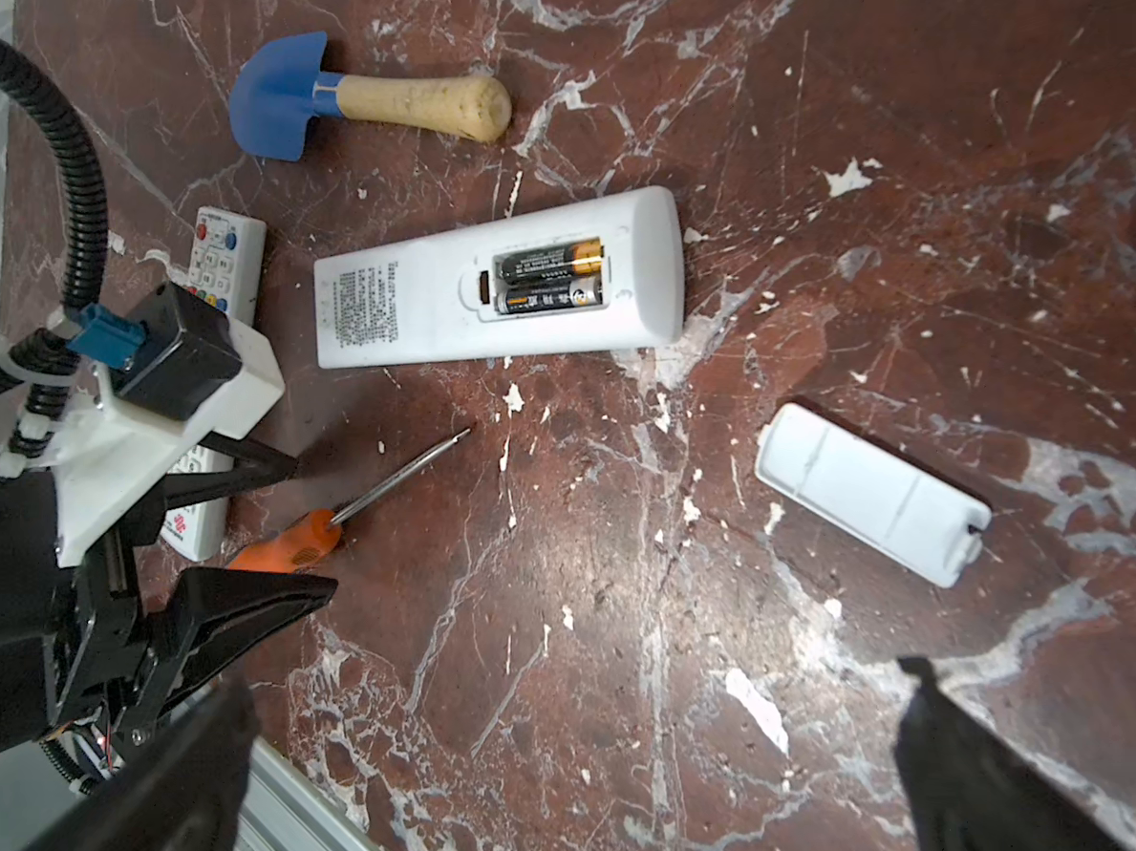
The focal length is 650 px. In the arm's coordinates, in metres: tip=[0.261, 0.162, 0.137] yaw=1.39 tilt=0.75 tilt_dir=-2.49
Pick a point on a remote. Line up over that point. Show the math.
Remote: at (429, 306)
Going straight down, the gripper lands at: (796, 520)
Gap right in the picture ≈ -0.138 m
Gap up in the picture ≈ 0.067 m
Picture right, in the arm's axes = (cos(yaw), sin(yaw)) = (cos(1.39), sin(1.39)) = (0.180, 0.984)
Picture up, in the arm's axes = (-sin(yaw), cos(yaw)) = (-0.984, 0.180)
Move = gap right × picture right + gap up × picture up = -0.138 × (0.180, 0.984) + 0.067 × (-0.984, 0.180) = (-0.091, -0.124) m
Target = tip + move = (0.261, 0.162) + (-0.091, -0.124) = (0.170, 0.038) m
Length of the move = √((-0.091)² + (-0.124)²) = 0.154 m
Already lined up (within 0.02 m)? 0.154 ≥ 0.02, so no
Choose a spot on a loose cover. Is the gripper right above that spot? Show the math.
Loose cover: at (868, 492)
Going straight down, the gripper lands at: (796, 520)
Gap right in the picture ≈ 0.021 m
Gap up in the picture ≈ 0.011 m
Picture right, in the arm's axes = (cos(yaw), sin(yaw)) = (cos(1.39), sin(1.39)) = (0.180, 0.984)
Picture up, in the arm's axes = (-sin(yaw), cos(yaw)) = (-0.984, 0.180)
Move = gap right × picture right + gap up × picture up = 0.021 × (0.180, 0.984) + 0.011 × (-0.984, 0.180) = (-0.007, 0.023) m
Target = tip + move = (0.261, 0.162) + (-0.007, 0.023) = (0.254, 0.185) m
Length of the move = √((-0.007)² + 0.023²) = 0.024 m
Lined up (within 0.02 m)? 0.024 ≥ 0.02, so no
